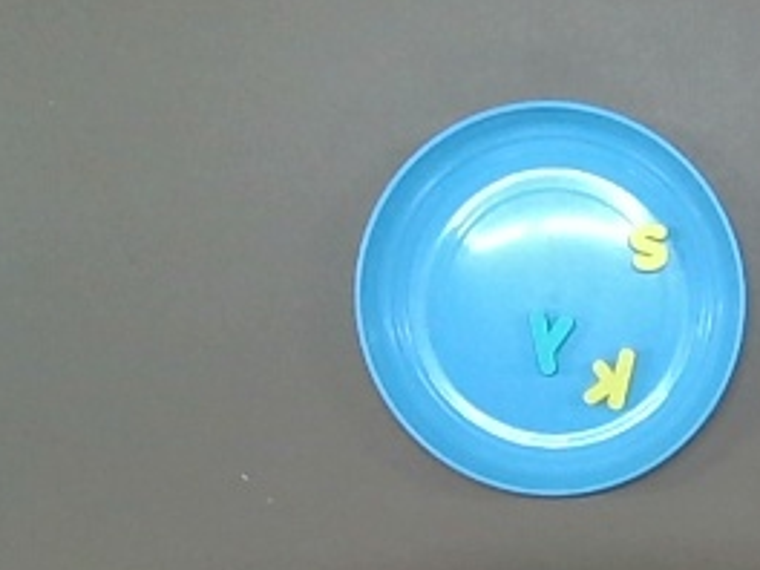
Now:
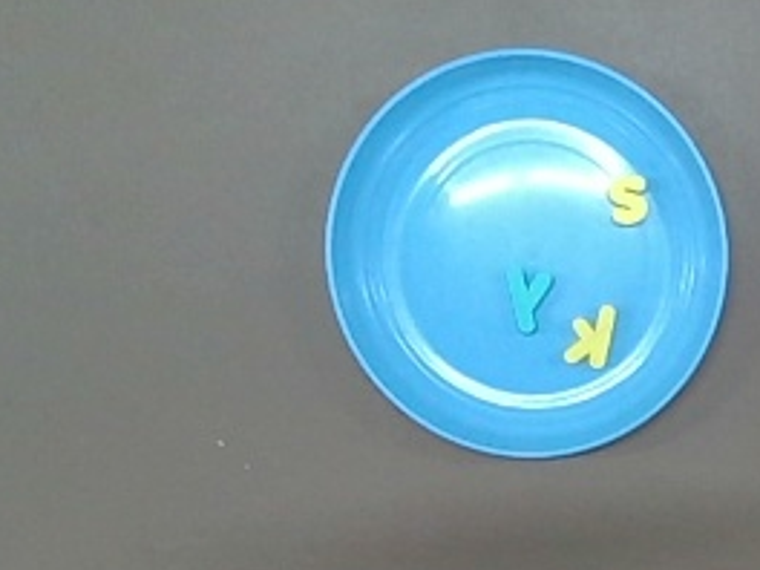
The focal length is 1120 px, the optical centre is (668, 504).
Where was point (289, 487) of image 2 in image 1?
[310, 522]
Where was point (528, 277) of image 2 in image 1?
[550, 321]
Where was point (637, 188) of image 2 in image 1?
[658, 236]
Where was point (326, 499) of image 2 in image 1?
[347, 534]
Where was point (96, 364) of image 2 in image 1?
[126, 398]
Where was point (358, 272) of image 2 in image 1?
[385, 312]
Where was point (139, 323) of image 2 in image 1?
[169, 359]
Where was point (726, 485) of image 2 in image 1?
[740, 526]
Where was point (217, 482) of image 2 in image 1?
[240, 515]
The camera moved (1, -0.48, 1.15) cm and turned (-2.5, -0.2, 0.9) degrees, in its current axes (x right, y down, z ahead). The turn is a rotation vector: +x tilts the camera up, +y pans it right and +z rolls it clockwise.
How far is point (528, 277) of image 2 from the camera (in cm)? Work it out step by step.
Match in image 1: (550, 321)
Lens distortion: small
Corrected for the turn = (550, 321) rotated by (2.5, 0.2, -0.9) degrees = (550, 272)
Disparity in x = 550 − 528 = 22 px
Pixels from centre = 550 − 668 = -118 px
Depth = (focal length × move right − pixels from centre × move ahead) ÷ disparity = (1120 × 1 − (-118) × 1.15) ÷ 22 = (1120 − (-135.7)) ÷ 22 = 1255.7 ÷ 22 = 57.1 cm
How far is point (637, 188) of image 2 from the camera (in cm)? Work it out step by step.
Match in image 1: (658, 236)
Lens distortion: small
Corrected for the turn = (658, 236) rotated by (2.5, 0.2, -0.9) degrees = (657, 184)
Disparity in x = 657 − 637 = 20 px
Pixels from centre = 657 − 668 = -11 px
Depth = (focal length × move right − pixels from centre × move ahead) ÷ disparity = (1120 × 1 − (-11) × 1.15) ÷ 20 = (1120 − (-12.65)) ÷ 20 = 1132.65 ÷ 20 = 56.6 cm
